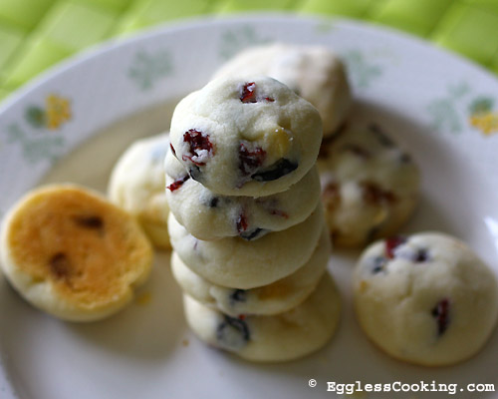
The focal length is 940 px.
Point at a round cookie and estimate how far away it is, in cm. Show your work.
Location: (257, 296)
Opposite edges: (185, 292), (319, 278)
Apparent span = sqrt((319 - 185)^2 + (292 - 278)^2) = 135 px
True span ≈ 3.7 cm
Depth = focal length * true span / apparent span = 940 * 3.7 / 135 = 25.8 cm
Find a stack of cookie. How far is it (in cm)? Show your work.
Location: (251, 218)
Opposite edges: (231, 79), (269, 360)
Apparent span = sqrt((269 - 231)^2 + (360 - 79)^2) = 284 px
True span ≈ 7.2 cm
Depth = focal length * true span / apparent span = 940 * 7.2 / 284 = 23.8 cm
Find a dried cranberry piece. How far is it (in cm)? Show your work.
Location: (275, 171)
Opposite edges: (253, 179), (296, 163)
Apparent span = sqrt((296 - 253)^2 + (179 - 163)^2) = 46 px
True span ≈ 1.1 cm
Depth = focal length * true span / apparent span = 940 * 1.1 / 46 = 22.5 cm
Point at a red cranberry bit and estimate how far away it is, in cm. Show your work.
Location: (441, 315)
Opposite edges: (440, 335), (442, 299)
Apparent span = sqrt((442 - 440)^2 + (335 - 299)^2) = 36 px
True span ≈ 1.1 cm
Depth = focal length * true span / apparent span = 940 * 1.1 / 36 = 28.7 cm
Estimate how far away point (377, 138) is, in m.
0.315
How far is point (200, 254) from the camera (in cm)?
25.0
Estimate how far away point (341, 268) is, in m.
0.306
